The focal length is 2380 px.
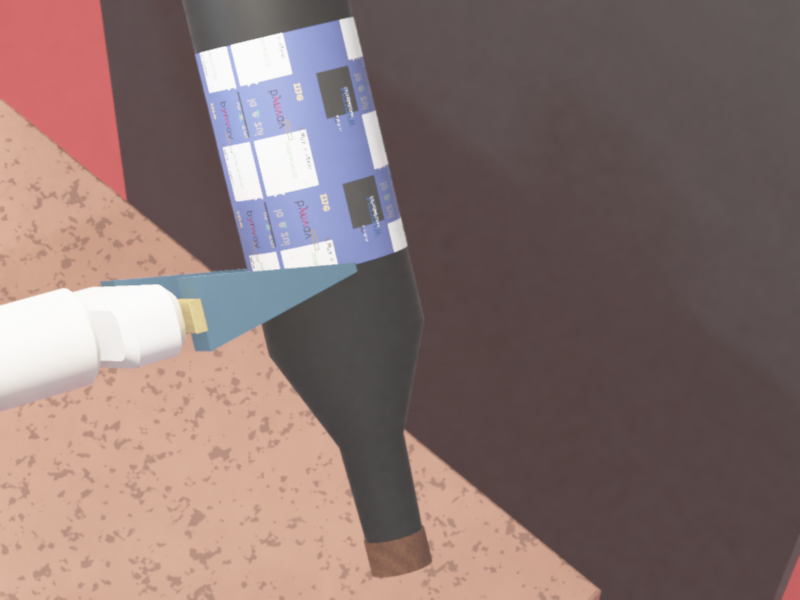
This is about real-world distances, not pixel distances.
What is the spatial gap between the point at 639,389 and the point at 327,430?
0.763 m

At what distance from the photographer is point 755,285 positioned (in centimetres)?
163.2

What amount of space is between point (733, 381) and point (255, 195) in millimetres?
728

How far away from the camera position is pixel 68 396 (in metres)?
1.484

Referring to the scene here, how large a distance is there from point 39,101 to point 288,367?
1513 millimetres

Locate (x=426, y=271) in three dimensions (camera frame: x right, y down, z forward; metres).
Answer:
(0.022, -0.024, 1.992)

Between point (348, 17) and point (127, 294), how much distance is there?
174mm

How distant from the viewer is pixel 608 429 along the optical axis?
76.55 inches

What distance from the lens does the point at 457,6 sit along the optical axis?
166.9 cm

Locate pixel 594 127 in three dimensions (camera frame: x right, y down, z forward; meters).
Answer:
(0.134, -0.119, 1.645)

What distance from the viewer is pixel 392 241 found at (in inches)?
43.51

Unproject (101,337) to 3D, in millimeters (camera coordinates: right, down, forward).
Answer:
(-131, 16, 1047)

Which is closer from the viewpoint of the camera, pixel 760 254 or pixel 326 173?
pixel 326 173

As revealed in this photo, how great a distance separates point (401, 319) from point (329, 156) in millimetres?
83

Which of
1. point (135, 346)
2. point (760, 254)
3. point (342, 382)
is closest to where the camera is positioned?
point (135, 346)

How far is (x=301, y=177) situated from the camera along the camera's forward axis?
1.084 metres

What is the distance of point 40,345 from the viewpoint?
1035 millimetres

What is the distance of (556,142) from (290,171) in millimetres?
635

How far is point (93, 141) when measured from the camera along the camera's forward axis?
2540mm

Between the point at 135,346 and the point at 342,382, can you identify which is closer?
the point at 135,346

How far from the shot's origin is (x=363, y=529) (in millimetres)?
1137

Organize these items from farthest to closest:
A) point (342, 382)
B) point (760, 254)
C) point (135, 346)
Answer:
point (760, 254), point (342, 382), point (135, 346)
